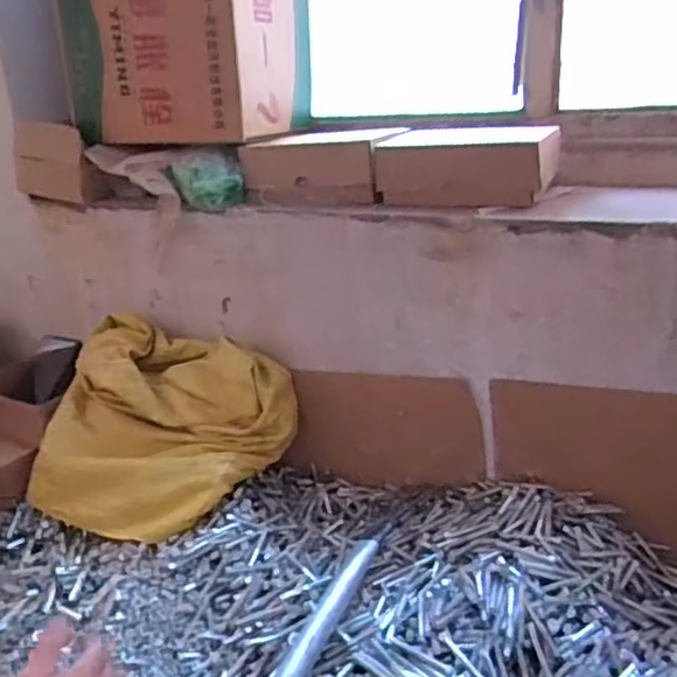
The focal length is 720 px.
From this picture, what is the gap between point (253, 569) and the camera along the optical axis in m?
0.75

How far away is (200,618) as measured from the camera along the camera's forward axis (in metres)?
0.73

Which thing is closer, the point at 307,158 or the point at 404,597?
the point at 404,597

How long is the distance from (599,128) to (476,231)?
0.25 metres

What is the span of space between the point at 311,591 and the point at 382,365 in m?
0.27

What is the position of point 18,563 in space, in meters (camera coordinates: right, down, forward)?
(-0.397, 0.278, 0.889)

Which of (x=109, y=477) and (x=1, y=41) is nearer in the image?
(x=109, y=477)

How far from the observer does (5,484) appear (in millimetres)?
958

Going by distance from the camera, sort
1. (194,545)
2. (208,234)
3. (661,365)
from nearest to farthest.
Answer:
(661,365) < (194,545) < (208,234)

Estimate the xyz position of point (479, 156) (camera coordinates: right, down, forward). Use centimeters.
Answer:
(14.7, -19.0, 75.1)

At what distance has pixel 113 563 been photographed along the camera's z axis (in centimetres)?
82.3

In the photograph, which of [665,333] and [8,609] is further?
[8,609]

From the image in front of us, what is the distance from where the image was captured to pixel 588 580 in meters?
0.68

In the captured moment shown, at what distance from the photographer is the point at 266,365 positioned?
875 mm

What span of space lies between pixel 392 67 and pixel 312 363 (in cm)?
40.9

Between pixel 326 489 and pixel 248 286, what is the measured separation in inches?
10.77

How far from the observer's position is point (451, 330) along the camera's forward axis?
786mm

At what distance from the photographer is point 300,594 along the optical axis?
0.69m

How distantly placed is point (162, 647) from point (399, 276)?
1.506 ft

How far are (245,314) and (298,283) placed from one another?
0.305ft

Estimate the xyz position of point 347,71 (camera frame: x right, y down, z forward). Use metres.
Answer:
(0.012, -0.362, 0.974)

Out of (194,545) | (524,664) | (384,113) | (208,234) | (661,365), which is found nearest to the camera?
(524,664)

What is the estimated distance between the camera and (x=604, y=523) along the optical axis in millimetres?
738
